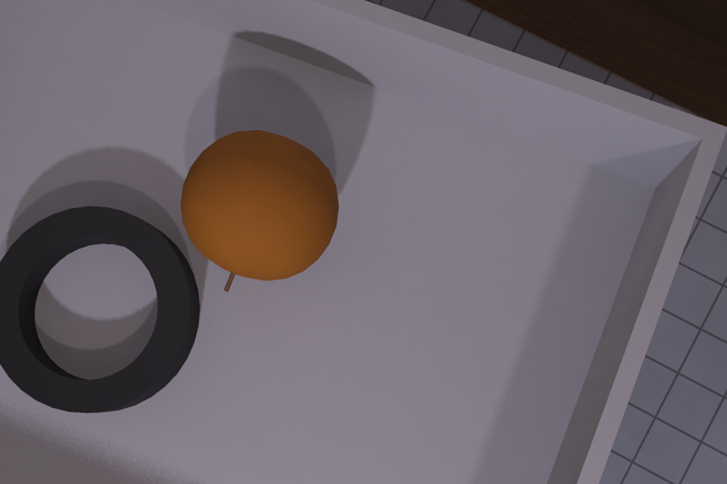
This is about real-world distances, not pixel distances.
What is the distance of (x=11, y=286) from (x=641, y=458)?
34.7 cm

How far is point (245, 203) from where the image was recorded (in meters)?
0.542

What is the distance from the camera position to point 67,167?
0.636m

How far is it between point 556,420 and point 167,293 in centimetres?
21.6

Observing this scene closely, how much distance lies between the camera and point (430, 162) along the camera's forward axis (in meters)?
0.620

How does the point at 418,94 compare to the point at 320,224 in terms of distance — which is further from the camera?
the point at 418,94

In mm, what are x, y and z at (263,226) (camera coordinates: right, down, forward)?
(-48, -7, 544)

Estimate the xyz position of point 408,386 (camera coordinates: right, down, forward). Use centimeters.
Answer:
(2.4, 7.7, 60.4)

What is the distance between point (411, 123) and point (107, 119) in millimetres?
172

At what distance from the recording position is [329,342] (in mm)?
611

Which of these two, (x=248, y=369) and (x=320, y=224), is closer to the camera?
(x=320, y=224)

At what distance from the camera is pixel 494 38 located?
63.0 cm

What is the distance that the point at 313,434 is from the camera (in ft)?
1.984

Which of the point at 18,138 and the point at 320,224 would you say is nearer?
the point at 320,224

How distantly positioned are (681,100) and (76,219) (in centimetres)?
90.8

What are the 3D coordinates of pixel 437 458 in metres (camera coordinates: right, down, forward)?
(0.039, 0.115, 0.598)

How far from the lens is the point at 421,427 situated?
23.65 inches

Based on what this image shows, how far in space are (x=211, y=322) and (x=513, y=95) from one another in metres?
0.208

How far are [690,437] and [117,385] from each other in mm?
302

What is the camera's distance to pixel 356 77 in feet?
2.045

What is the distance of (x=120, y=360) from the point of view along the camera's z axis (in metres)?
0.619
